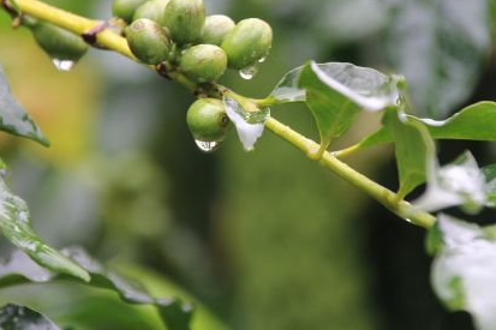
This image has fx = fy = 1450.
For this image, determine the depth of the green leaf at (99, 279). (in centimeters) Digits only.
37.7
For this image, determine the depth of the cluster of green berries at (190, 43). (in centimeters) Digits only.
34.7
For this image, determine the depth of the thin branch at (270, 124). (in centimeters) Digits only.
32.8
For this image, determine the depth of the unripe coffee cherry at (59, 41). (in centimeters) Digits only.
37.4
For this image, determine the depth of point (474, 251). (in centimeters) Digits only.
28.6
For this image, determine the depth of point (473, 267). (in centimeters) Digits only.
28.1
